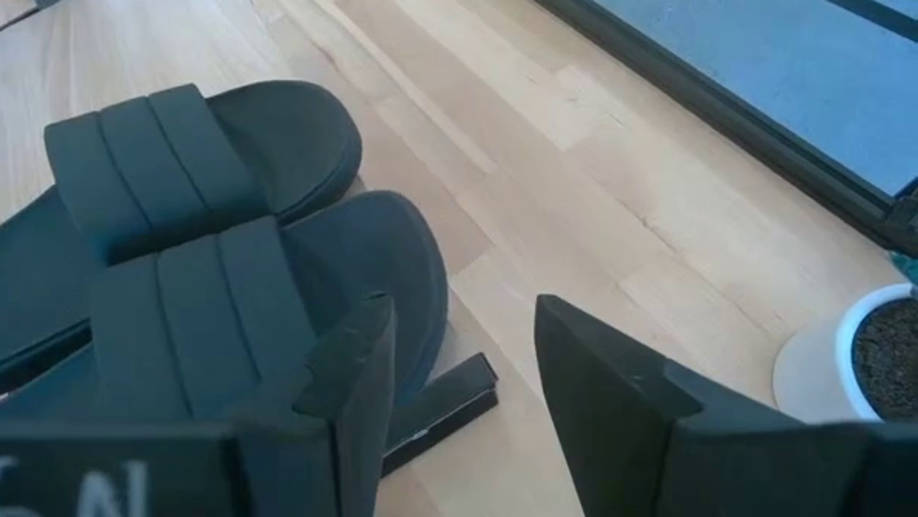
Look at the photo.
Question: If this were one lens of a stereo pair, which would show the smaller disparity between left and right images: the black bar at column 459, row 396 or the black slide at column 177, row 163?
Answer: the black bar

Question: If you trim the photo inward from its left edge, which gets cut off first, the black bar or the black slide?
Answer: the black slide

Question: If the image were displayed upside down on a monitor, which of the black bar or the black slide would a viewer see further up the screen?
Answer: the black bar

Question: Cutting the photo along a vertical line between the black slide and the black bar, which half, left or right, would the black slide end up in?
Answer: left

